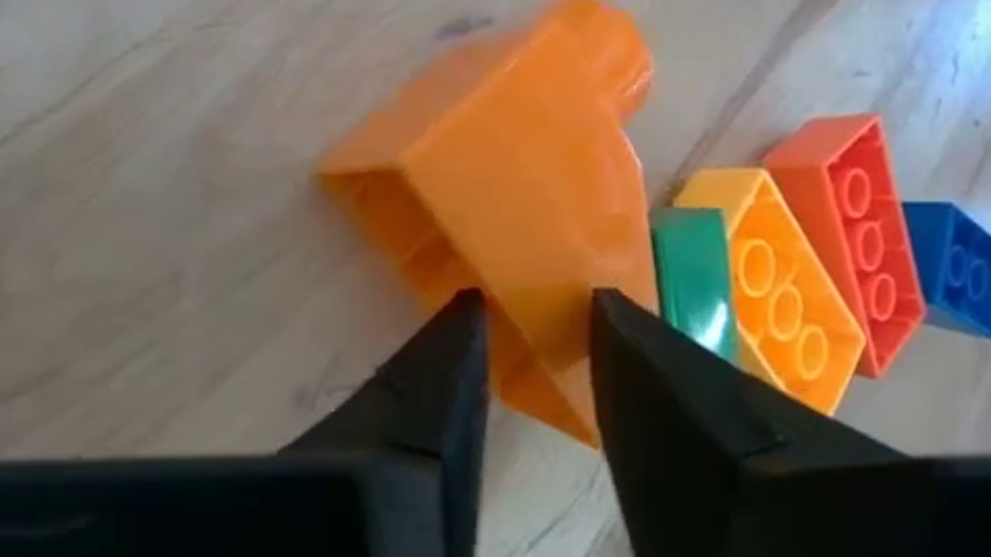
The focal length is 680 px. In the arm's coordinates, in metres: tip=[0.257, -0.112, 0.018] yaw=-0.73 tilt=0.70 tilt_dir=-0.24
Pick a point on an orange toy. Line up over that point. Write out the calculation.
Orange toy: at (802, 339)
Going straight down, the gripper lands at: (535, 311)
Offset right in the picture ≈ 0.083 m
Offset up in the picture ≈ -0.017 m
Picture right, in the arm's axes = (cos(yaw), sin(yaw)) = (cos(-0.73), sin(-0.73)) = (0.745, -0.667)
Picture up, in the arm's axes = (-sin(yaw), cos(yaw)) = (0.667, 0.745)
Move = offset right · picture right + offset up · picture up = 0.083 · (0.745, -0.667) + (-0.017) · (0.667, 0.745) = (0.050, -0.068) m
New position = tip + move = (0.257, -0.112) + (0.050, -0.068) = (0.307, -0.180) m
Distance to move = √(0.050² + (-0.068)²) = 0.084 m
Lined up before the move (within 0.02 m)? 0.084 ≥ 0.02, so no
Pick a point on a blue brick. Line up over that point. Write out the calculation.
Blue brick: at (958, 252)
Going straight down, the gripper lands at: (535, 311)
Offset right in the picture ≈ 0.171 m
Offset up in the picture ≈ -0.003 m
Picture right, in the arm's axes = (cos(yaw), sin(yaw)) = (cos(-0.73), sin(-0.73)) = (0.745, -0.667)
Picture up, in the arm's axes = (-sin(yaw), cos(yaw)) = (0.667, 0.745)
Move = offset right · picture right + offset up · picture up = 0.171 · (0.745, -0.667) + (-0.003) · (0.667, 0.745) = (0.125, -0.116) m
New position = tip + move = (0.257, -0.112) + (0.125, -0.116) = (0.382, -0.228) m
Distance to move = √(0.125² + (-0.116)²) = 0.171 m
Lined up before the move (within 0.02 m)? 0.171 ≥ 0.02, so no
